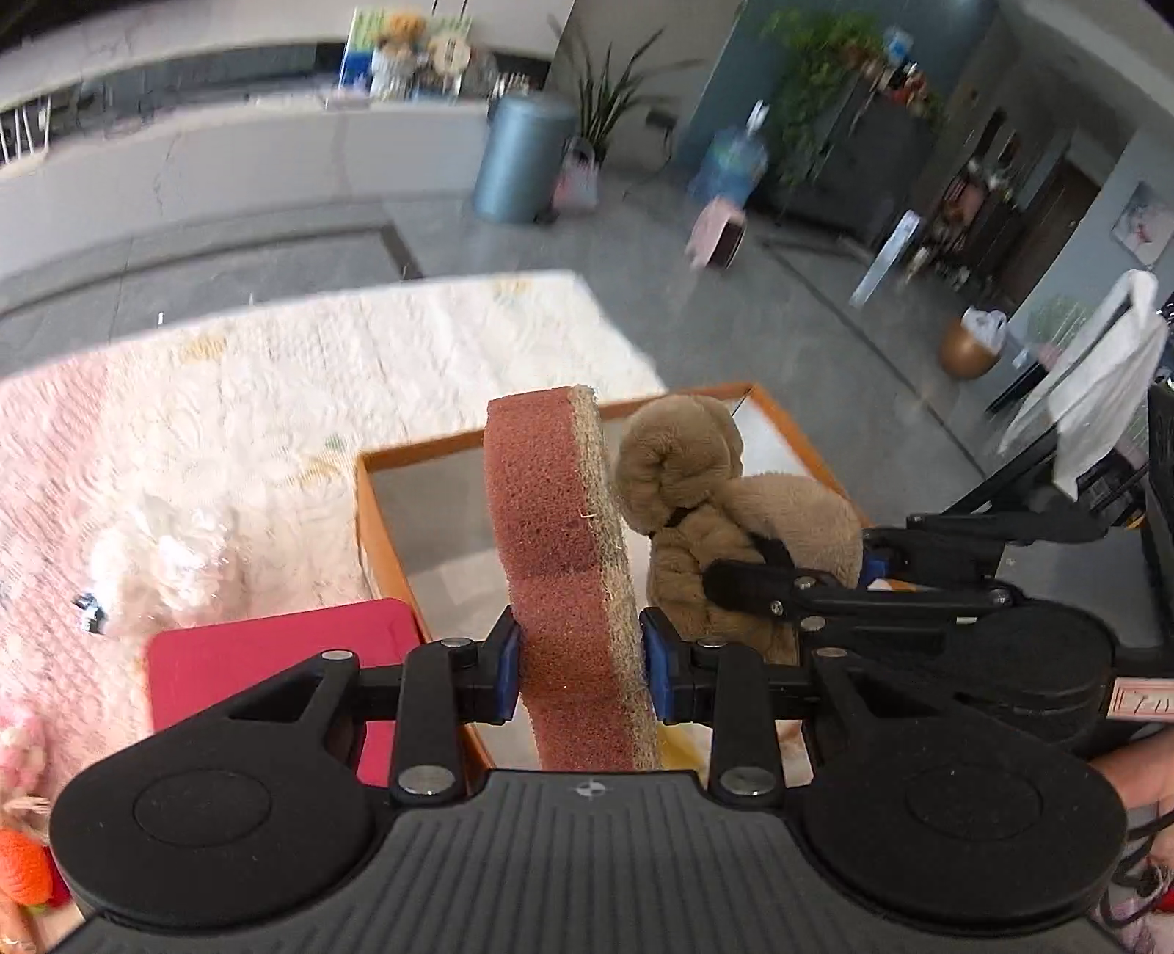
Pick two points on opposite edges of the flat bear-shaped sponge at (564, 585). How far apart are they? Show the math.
True size ≈ 3.0 cm
Opposite edges: (509, 595), (631, 573)
Size in pixels = √((631 - 509)² + (595 - 573)²) = 124 px
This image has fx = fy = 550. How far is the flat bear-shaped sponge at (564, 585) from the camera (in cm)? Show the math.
Distance = focal length · true size / size in pixels = 550 · 3.0 / 124 = 13.3 cm
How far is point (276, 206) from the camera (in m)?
1.216
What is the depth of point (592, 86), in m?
1.493
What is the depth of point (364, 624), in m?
0.189
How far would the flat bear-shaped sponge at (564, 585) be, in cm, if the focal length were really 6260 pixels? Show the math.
Distance = focal length · true size / size in pixels = 6260 · 3.0 / 124 = 151.5 cm
